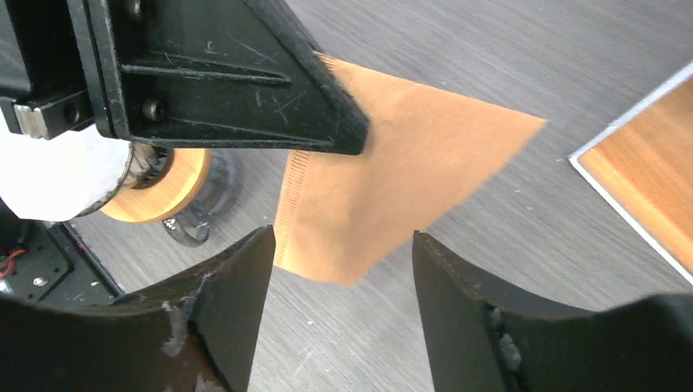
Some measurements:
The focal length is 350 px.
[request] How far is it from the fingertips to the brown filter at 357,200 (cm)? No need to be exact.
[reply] 2
